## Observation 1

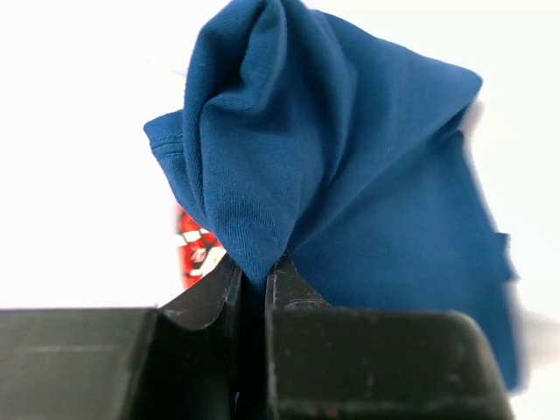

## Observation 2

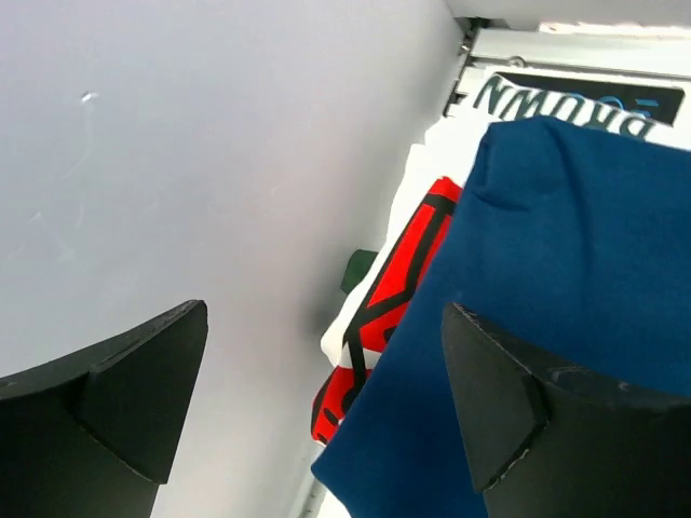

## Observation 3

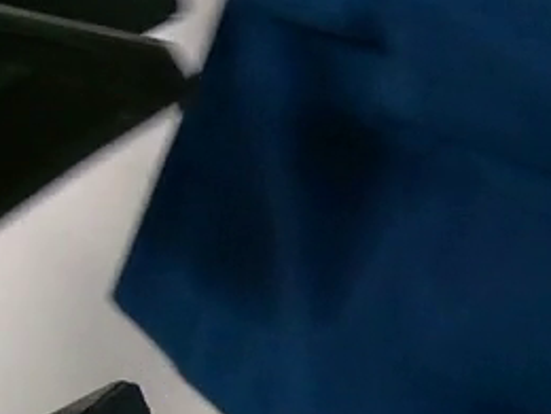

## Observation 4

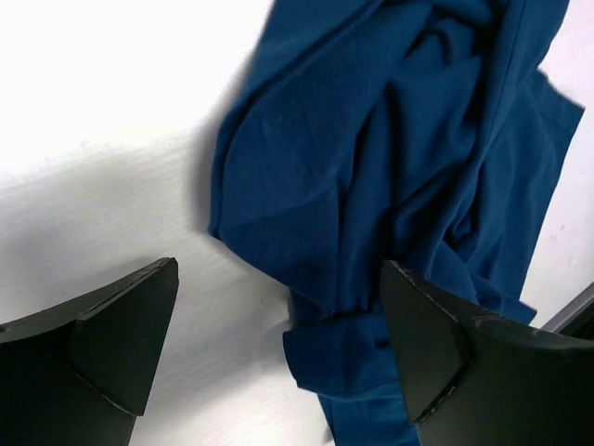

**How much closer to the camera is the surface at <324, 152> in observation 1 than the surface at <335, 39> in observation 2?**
7.4cm.

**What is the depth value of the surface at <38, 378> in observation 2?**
8.0cm.

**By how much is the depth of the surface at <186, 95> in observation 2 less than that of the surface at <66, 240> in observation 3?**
29.5cm.

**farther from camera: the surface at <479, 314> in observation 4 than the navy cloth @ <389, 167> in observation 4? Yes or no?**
No.

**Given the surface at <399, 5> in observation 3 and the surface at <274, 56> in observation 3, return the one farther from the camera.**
The surface at <274, 56> in observation 3.

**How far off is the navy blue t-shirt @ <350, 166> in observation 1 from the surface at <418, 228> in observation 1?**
8.9cm.

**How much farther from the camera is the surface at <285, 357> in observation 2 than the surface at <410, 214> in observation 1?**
7.5cm.

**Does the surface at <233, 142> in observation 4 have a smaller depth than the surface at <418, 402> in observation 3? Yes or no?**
Yes.

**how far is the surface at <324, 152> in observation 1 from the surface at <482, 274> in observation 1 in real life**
15.4cm.

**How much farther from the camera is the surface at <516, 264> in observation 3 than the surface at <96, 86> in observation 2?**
8.0cm.

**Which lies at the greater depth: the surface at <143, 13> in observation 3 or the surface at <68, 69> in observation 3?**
The surface at <143, 13> in observation 3.

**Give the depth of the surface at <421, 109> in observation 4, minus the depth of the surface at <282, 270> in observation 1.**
6.2cm.

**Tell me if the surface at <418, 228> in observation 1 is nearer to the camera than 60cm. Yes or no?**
Yes.

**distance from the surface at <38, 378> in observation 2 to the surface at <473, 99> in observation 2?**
24.9cm.

